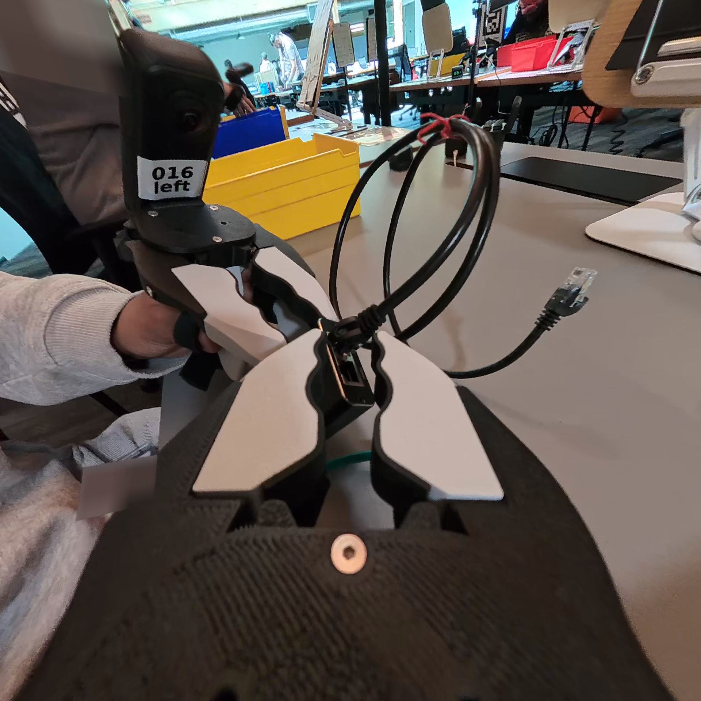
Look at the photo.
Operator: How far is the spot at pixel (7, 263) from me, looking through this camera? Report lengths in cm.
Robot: 319.4 centimeters
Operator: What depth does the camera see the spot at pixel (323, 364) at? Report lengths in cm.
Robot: 13.0 centimeters
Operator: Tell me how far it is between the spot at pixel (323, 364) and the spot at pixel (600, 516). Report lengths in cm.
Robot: 16.3 centimeters
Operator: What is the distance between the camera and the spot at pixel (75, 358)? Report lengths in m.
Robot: 0.239 meters
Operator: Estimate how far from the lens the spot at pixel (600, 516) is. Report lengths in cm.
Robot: 15.1 centimeters
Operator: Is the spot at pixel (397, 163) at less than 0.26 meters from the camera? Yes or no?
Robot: no
